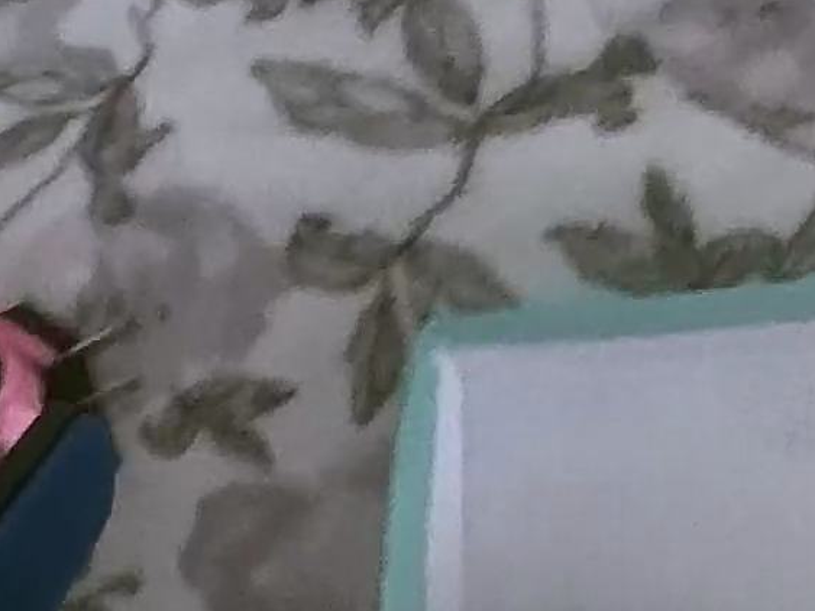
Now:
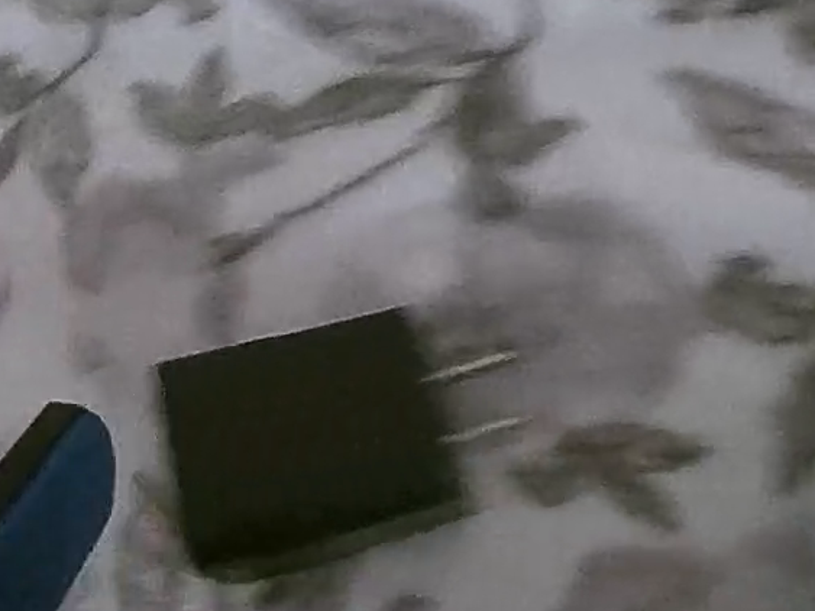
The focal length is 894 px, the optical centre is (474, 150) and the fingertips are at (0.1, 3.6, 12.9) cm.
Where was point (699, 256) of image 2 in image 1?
[275, 222]
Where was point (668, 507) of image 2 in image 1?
[266, 446]
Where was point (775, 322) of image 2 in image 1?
[344, 269]
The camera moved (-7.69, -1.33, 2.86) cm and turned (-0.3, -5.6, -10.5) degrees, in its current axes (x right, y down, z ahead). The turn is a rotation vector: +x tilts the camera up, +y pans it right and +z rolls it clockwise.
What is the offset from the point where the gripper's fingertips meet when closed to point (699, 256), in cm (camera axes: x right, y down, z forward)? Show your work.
Match in image 1: (275, 222)
Lens distortion: small
Corrected for the turn = (275, 222) rotated by (0.3, 5.6, 10.5) degrees = (355, 187)
Parallax in x = 355 - 699 = -344 px
Pixels from centre = 355 - 474 = -119 px
Depth = (focal length * move right - pixels from centre * move ahead) / parallax = (894 * (-7.69) - (-119) * 2.86) / (-344) = (-6874.86 - (-340.34)) / (-344) = -6534.52 / (-344) = 19.0 cm
Right of the camera = (x - centre x) * depth / focal length = (699 - 474) * 19.0 / 894 = 4.8 cm
Down from the camera = (y - centre y) * depth / focal length = (256 - 150) * 19.0 / 894 = 2.3 cm
From the fingertips = (right, down, depth) - fingertips = (4.8, 2.3, 19.0) - (0.1, 3.6, 12.9) = (4.7, -1.3, 6.1) cm
Would the fingertips close on that exact spot? no
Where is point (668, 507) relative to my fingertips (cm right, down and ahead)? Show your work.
Match in image 1: (266, 446)
Lens distortion: too large to triangulate
Estimated depth ~ 16.1 cm
Right of the camera ~ 3.8 cm
Down from the camera ~ 6.9 cm
From the fingertips = (right, down, depth) - fingertips = (3.8, 6.9, 16.1) - (0.1, 3.6, 12.9) = (3.7, 3.3, 3.2) cm
Would the fingertips close on that exact spot? no
